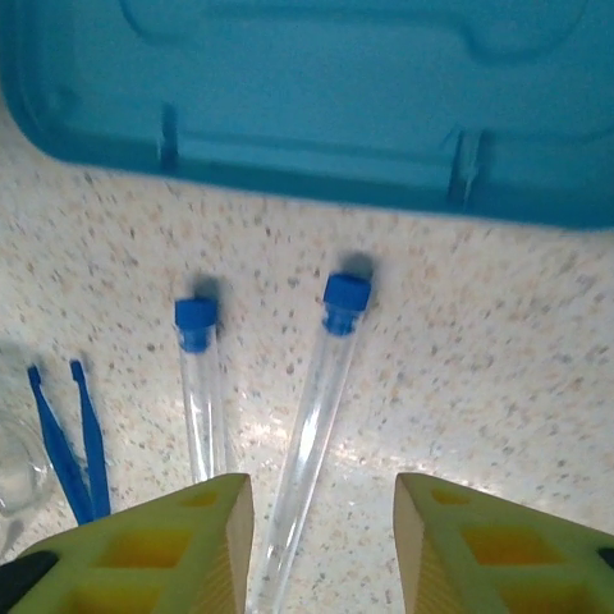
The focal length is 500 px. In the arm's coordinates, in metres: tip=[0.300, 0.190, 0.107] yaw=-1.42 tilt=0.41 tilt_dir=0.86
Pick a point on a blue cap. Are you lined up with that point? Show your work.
Blue cap: at (346, 291)
Going straight down, the gripper lands at: (393, 369)
Error right in the image ~ -0.015 m
Error up in the image ~ 0.030 m
Image right, in the arm's axes = (cos(yaw), sin(yaw)) = (cos(-1.42), sin(-1.42)) = (0.150, -0.989)
Image up, in the arm's axes = (-sin(yaw), cos(yaw)) = (0.989, 0.150)
Move = error right * image right + error up * image up = -0.015 * (0.150, -0.989) + 0.030 * (0.989, 0.150) = (0.027, 0.019) m
Goal = tip + move = (0.300, 0.190) + (0.027, 0.019) = (0.327, 0.209) m
Distance to move = sqrt(0.027**2 + 0.019**2) = 0.033 m
Lined up (within 0.02 m)? 0.033 >= 0.02, so no
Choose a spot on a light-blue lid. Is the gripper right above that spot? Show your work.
Light-blue lid: at (564, 111)
Going straight down, the gripper lands at: (393, 369)
Error right in the image ~ 0.052 m
Error up in the image ~ 0.084 m
Image right, in the arm's axes = (cos(yaw), sin(yaw)) = (cos(-1.42), sin(-1.42)) = (0.150, -0.989)
Image up, in the arm's axes = (-sin(yaw), cos(yaw)) = (0.989, 0.150)
Move = error right * image right + error up * image up = 0.052 * (0.150, -0.989) + 0.084 * (0.989, 0.150) = (0.091, -0.039) m
Goal = tip + move = (0.300, 0.190) + (0.091, -0.039) = (0.391, 0.151) m
Distance to move = sqrt(0.091**2 + (-0.039)**2) = 0.099 m
Lined up (within 0.02 m)? 0.099 >= 0.02, so no
